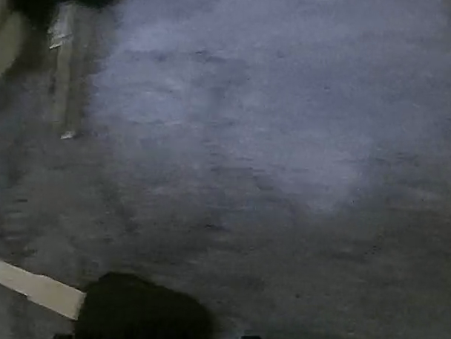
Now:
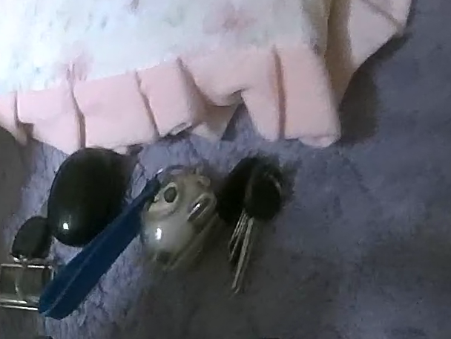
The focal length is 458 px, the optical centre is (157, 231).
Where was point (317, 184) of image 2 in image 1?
out of view
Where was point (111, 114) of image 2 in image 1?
out of view
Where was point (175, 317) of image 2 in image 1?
out of view
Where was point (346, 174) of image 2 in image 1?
out of view
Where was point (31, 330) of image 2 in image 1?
out of view
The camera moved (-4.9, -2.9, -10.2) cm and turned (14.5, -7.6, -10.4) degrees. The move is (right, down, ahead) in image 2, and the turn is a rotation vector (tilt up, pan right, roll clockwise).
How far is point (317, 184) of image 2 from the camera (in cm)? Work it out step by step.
Same point in image 1: out of view, so can't triangulate
Depth by eye: about 23.9 cm
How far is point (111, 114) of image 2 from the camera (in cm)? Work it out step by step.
Same point in image 1: out of view, so can't triangulate
Depth by eye: about 28.2 cm
